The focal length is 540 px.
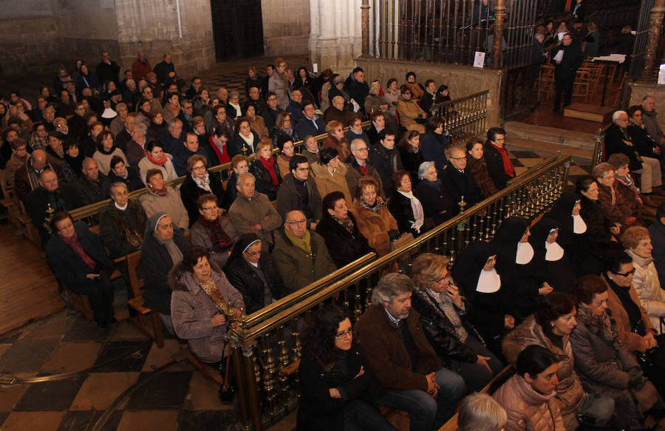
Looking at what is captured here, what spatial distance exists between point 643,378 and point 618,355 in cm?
31

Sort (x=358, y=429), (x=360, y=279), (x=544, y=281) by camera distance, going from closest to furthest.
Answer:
1. (x=358, y=429)
2. (x=360, y=279)
3. (x=544, y=281)

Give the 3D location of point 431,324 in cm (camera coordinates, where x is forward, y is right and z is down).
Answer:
(421, 78, 85)

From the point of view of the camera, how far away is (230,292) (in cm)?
453

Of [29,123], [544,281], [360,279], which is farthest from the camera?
[29,123]

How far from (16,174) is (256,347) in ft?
17.3

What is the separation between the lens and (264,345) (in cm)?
374

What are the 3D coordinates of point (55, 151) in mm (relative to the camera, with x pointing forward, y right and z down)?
(7855, -4061, -933)

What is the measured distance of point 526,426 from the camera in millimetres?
3404

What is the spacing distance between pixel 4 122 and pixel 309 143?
690cm

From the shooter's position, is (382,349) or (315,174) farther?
(315,174)

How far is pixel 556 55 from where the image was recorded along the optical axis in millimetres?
12328

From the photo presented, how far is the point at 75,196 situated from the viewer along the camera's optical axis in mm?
6578

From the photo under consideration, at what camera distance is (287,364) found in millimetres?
3961

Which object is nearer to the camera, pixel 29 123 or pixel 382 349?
pixel 382 349

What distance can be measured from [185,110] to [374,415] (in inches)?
305

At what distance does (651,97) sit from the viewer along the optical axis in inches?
353

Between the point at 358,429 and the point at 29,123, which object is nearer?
the point at 358,429

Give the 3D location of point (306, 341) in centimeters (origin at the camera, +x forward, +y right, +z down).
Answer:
(336, -16, 79)

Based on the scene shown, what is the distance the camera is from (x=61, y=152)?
791 cm

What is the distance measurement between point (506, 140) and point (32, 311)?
9294 mm

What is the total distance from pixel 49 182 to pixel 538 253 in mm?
5495

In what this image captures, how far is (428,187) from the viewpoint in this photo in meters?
6.31
